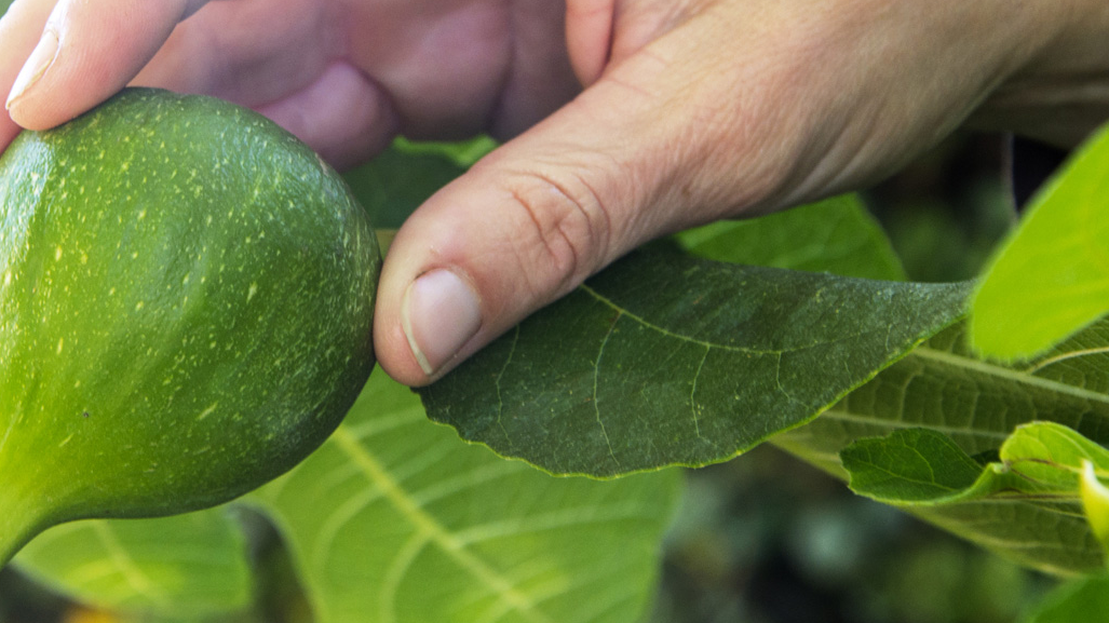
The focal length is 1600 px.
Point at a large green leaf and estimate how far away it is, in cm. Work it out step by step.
Position in the image: (680, 338)
Endpoints: (425, 390), (960, 312)
Size in pixels = √((960 − 425)² + (390 − 312)²) = 541 px
True size ≈ 8.2 cm
Depth = focal length × true size / size in pixels = 1600 × 8.2 / 541 = 24.3 cm
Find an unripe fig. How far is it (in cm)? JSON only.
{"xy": [145, 324], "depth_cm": 22.3}
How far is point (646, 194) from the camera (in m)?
0.284
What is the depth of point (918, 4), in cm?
29.8
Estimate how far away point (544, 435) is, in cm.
23.9
